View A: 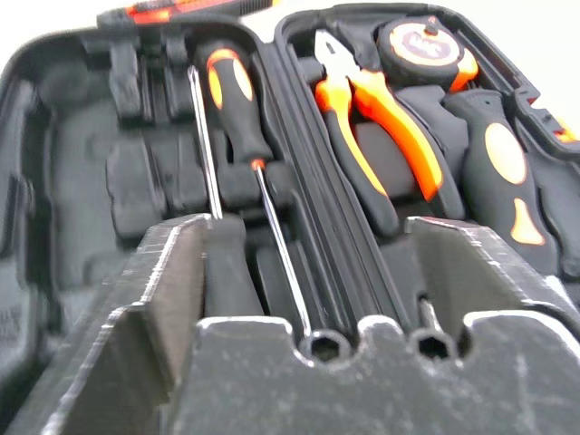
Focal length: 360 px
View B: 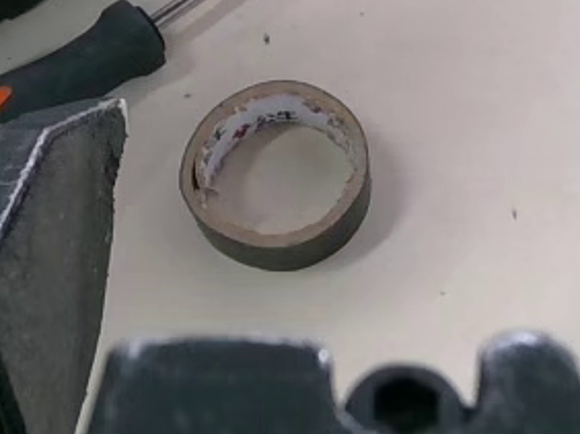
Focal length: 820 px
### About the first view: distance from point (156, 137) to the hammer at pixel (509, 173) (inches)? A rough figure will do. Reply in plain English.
Approximately 7 inches.

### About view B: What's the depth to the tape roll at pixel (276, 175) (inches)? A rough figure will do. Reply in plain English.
9 inches or so.

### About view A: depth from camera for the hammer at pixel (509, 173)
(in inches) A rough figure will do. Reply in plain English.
I'd say 7 inches.

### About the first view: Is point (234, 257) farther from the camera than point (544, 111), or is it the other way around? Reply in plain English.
Point (544, 111), I'd say.

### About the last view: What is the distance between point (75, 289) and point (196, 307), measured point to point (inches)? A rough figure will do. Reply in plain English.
About 6 inches, straight-line.

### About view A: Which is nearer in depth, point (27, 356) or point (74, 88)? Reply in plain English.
Looks like point (27, 356).

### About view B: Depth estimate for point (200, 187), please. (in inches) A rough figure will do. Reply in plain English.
The depth is 9 inches.

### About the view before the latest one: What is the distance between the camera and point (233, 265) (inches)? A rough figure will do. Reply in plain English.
Looks like 6 inches.

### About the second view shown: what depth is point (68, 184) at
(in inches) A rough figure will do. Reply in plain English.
3 inches from the camera.

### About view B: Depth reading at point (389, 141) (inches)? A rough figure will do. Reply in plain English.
I'd estimate 9 inches.

